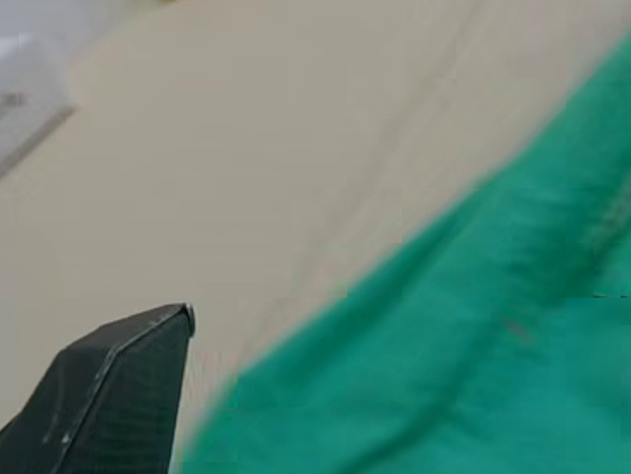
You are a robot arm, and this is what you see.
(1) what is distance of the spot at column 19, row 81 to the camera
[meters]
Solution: 0.577
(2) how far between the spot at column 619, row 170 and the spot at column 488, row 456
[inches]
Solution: 5.7
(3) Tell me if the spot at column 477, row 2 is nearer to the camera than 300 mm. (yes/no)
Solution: No
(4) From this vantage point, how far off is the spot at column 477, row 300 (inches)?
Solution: 9.5
